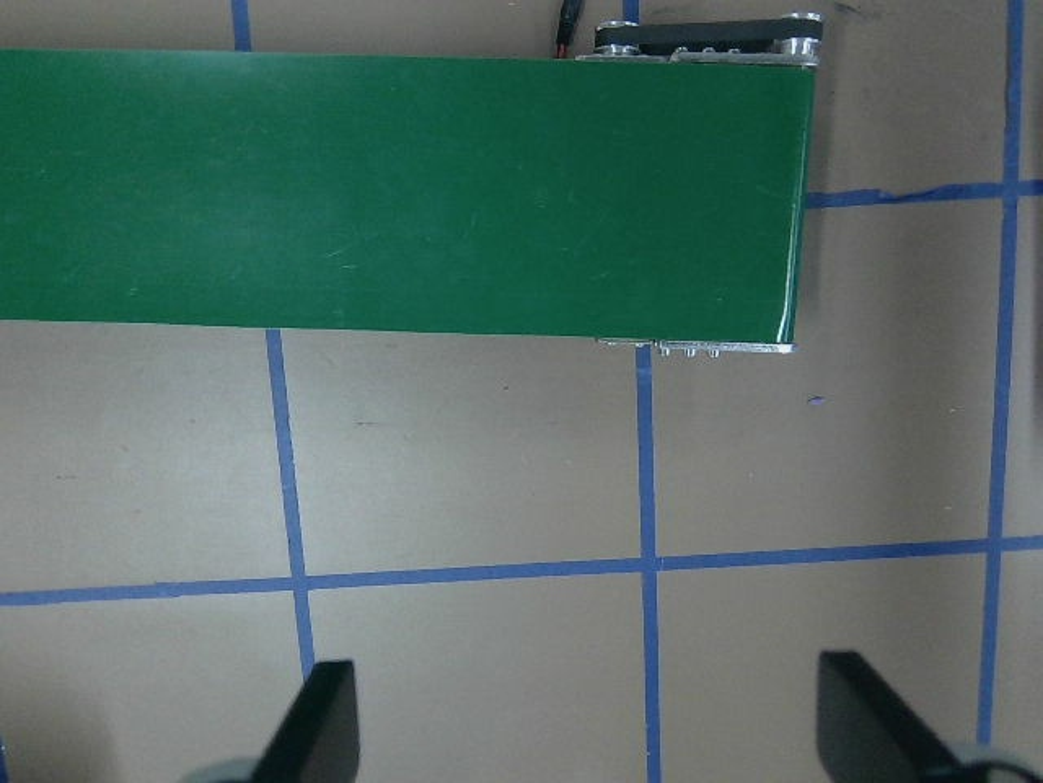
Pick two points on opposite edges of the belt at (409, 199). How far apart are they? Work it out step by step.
Real size ≈ 14.8 cm
Edge pixels: (409, 57), (409, 330)
Size in pixels = 330 - 57 = 273 px
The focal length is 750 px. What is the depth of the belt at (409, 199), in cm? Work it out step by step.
Distance = focal length · real size / size in pixels = 750 · 14.8 / 273 = 40.7 cm
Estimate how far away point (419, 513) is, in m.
0.52
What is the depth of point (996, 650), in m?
0.54
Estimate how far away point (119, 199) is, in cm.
42.2
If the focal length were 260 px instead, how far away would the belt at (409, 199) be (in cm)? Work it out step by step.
Distance = focal length · real size / size in pixels = 260 · 14.8 / 273 = 14.1 cm
